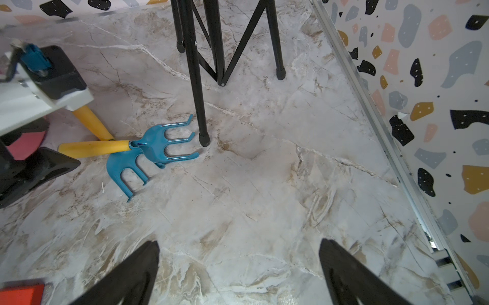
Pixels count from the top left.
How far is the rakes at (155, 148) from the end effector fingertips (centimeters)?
25.5 cm.
